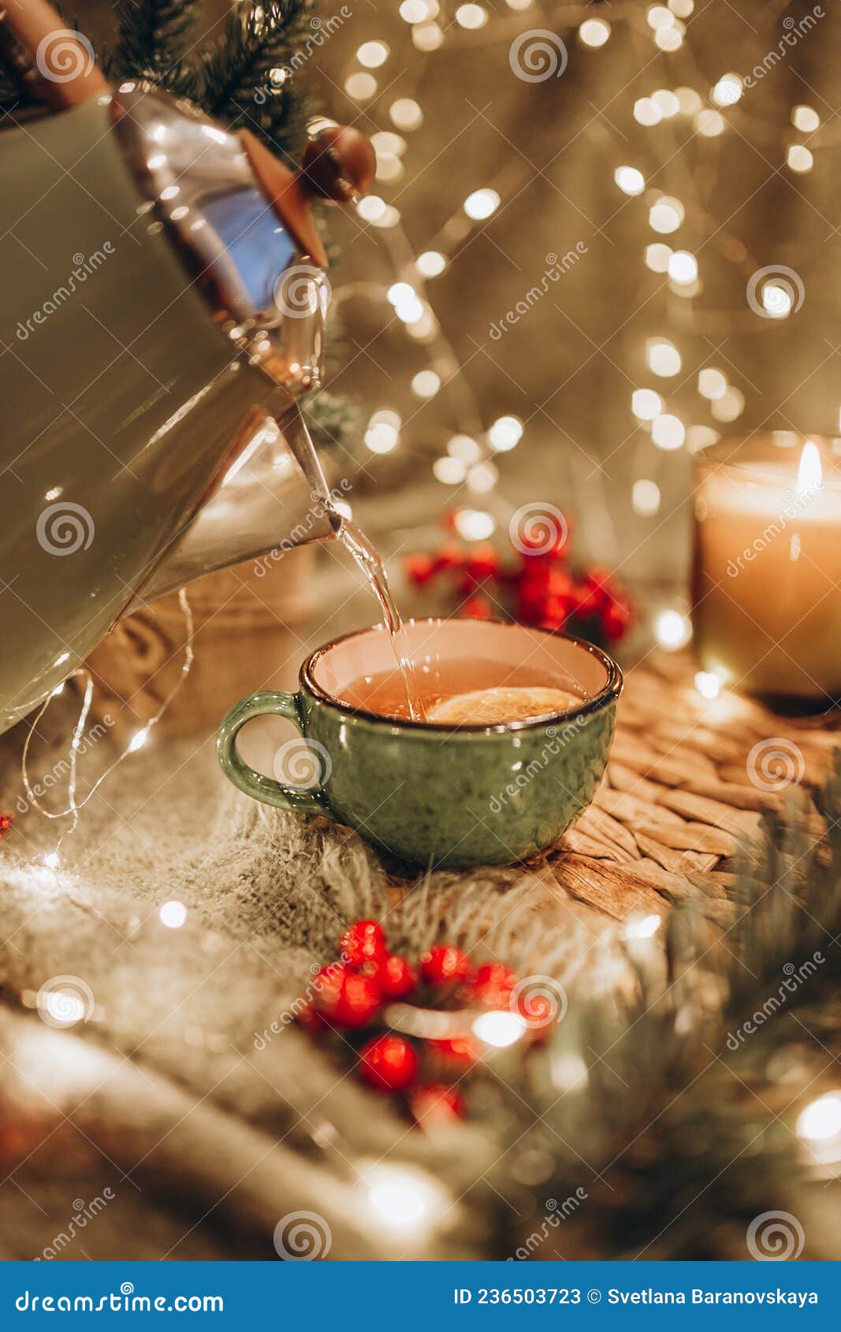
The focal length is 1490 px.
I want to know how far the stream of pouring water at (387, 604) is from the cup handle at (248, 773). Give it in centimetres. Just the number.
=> 7.4
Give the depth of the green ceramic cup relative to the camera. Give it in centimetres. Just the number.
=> 46.4
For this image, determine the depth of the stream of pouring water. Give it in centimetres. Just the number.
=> 50.4
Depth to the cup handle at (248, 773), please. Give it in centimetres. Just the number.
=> 50.1
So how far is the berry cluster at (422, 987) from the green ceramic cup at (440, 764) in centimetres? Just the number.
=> 6.9
